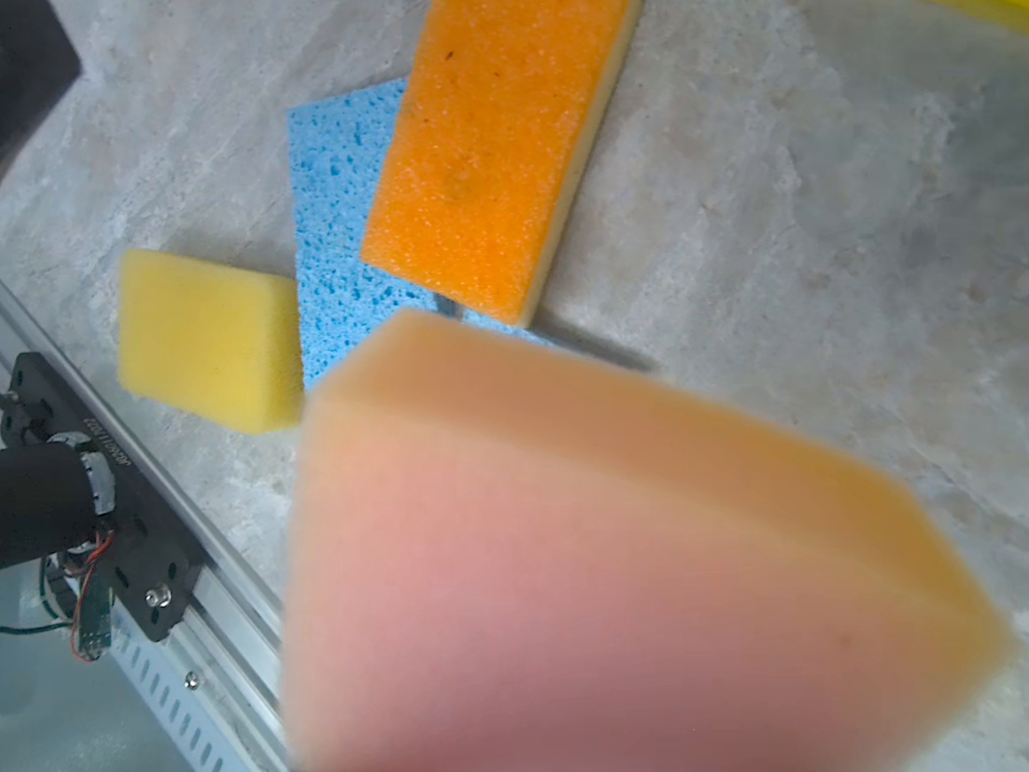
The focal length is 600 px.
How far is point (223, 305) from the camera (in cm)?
27.9
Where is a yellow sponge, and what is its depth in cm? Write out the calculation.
Position in the image: (210, 345)
Edge pixels: (195, 413), (225, 266)
Size in pixels = √((225 - 195)² + (413 - 266)²) = 150 px
True size ≈ 6.9 cm
Depth = focal length · true size / size in pixels = 600 · 6.9 / 150 = 27.6 cm
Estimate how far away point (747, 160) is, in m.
0.20
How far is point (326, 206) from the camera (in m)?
0.26
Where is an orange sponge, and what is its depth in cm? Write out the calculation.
Position in the image: (530, 16)
Edge pixels: (404, 96), (587, 153)
Size in pixels = √((587 - 404)² + (153 - 96)²) = 192 px
True size ≈ 7.0 cm
Depth = focal length · true size / size in pixels = 600 · 7.0 / 192 = 21.9 cm
